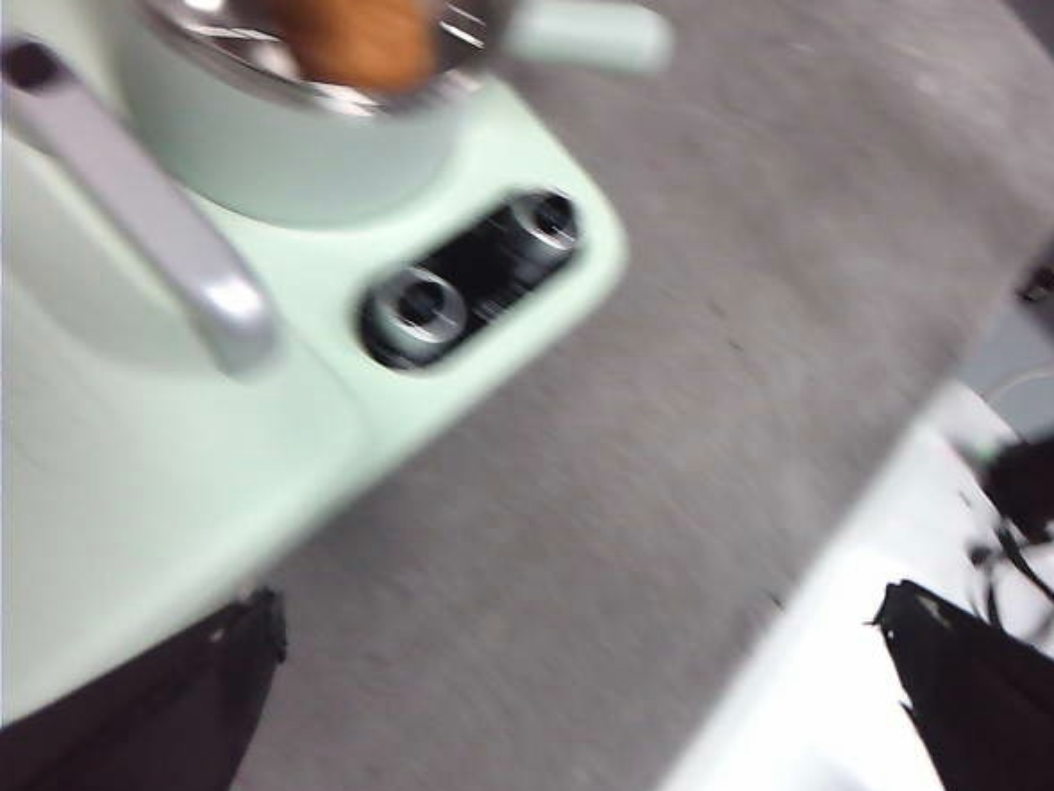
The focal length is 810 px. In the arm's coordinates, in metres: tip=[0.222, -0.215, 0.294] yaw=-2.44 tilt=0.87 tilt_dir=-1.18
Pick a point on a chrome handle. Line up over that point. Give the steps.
Chrome handle: pixel (49, 100)
Where the gripper would land: (381, 745)
Offset right in the image ≈ -0.141 m
Offset up in the image ≈ 0.180 m
Image right, in the arm's axes = (cos(yaw), sin(yaw)) = (cos(-2.44), sin(-2.44)) = (-0.764, -0.645)
Image up, in the arm's axes = (-sin(yaw), cos(yaw)) = (0.645, -0.764)
Move = offset right × image right + offset up × image up = -0.141 × (-0.764, -0.645) + 0.180 × (0.645, -0.764) = (0.224, -0.047) m
Target = tip + move = (0.222, -0.215) + (0.224, -0.047) = (0.446, -0.262) m
Distance to move = √(0.224² + (-0.047)²) = 0.229 m
Lined up before the move (within 0.02 m)? 0.229 ≥ 0.02, so no
